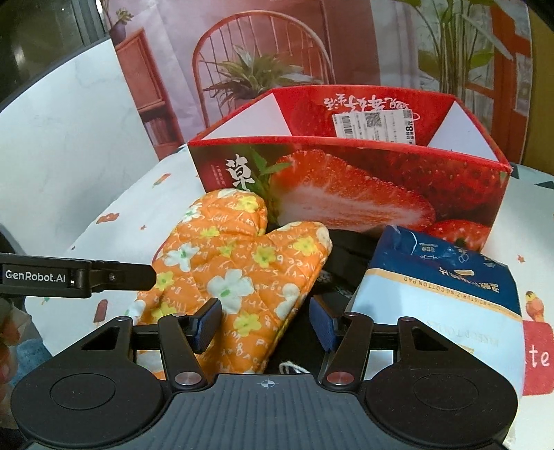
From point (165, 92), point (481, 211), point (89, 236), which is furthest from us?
point (165, 92)

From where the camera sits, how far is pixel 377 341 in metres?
0.082

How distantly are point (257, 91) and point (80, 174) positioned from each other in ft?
2.932

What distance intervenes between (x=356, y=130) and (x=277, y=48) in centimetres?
34.8

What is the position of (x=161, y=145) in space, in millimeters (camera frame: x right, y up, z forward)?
(-409, 371, 922)

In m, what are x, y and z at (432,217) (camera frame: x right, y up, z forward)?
(0.141, 0.018, 0.183)

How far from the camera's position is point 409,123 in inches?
12.63

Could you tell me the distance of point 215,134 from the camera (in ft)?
0.919

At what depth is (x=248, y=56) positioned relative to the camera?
55.5 centimetres

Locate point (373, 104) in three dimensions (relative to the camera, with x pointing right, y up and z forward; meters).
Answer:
(0.166, 0.205, 0.328)

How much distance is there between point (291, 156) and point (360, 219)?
0.084m

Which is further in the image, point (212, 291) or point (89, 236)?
point (89, 236)

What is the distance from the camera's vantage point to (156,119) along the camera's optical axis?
833mm

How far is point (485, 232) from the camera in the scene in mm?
162

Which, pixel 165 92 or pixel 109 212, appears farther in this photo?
pixel 165 92

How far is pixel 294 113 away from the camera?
1.319ft

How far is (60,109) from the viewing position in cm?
75.6

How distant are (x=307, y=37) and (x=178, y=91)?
0.454 metres

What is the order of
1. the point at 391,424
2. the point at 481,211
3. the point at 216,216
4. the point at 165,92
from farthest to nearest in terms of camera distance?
the point at 165,92 > the point at 216,216 > the point at 481,211 > the point at 391,424

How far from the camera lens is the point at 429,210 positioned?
18.1 cm

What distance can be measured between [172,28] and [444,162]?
0.805 m

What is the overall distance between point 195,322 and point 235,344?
0.059m

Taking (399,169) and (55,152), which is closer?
(399,169)
